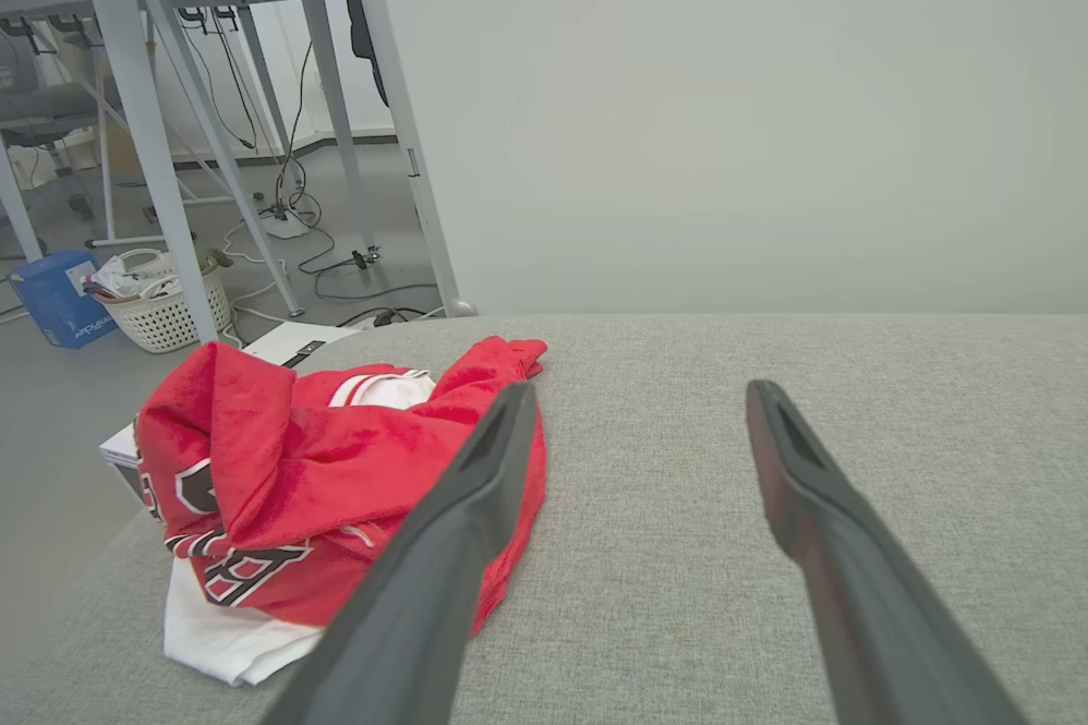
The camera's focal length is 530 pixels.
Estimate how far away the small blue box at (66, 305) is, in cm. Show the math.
Actual span ≈ 21.5 cm
Endpoints: (46, 257), (83, 344)
Apparent span = √((83 − 46)² + (344 − 257)²) = 95 px
Depth = focal length × actual span ÷ apparent span = 530 × 21.5 ÷ 95 = 119.9 cm
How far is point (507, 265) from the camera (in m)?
0.722
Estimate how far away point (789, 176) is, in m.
0.601
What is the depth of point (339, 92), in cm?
128.5
